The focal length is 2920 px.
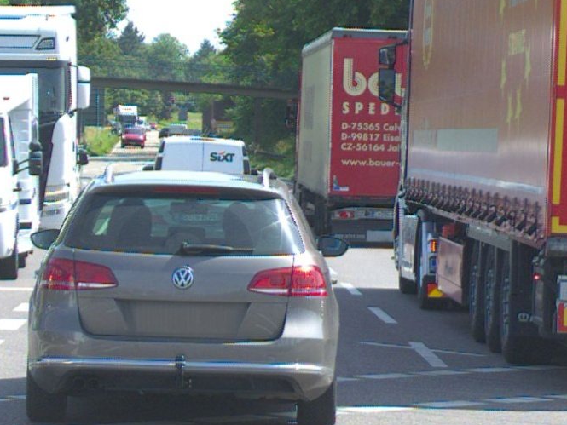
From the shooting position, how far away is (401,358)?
75.0 ft

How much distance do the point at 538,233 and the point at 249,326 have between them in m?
7.04

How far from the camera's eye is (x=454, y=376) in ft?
67.7

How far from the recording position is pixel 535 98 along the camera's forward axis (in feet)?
71.8

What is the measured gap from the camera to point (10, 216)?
114 ft

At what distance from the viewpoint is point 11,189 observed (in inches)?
1374

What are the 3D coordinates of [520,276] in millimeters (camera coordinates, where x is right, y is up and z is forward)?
(1934, -519, 23818)

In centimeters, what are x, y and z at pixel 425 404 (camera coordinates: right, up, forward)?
(90, -121, 1847)

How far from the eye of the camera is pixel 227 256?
15423 mm

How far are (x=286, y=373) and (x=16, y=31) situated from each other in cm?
3364

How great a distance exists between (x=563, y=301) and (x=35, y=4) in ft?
95.2

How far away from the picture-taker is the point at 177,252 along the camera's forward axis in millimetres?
15453

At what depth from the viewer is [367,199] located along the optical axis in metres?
53.8

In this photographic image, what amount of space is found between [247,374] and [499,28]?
10.9 meters

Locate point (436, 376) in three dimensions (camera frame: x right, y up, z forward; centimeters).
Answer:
(110, -117, 2101)

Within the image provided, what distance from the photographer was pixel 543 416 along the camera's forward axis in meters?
18.0
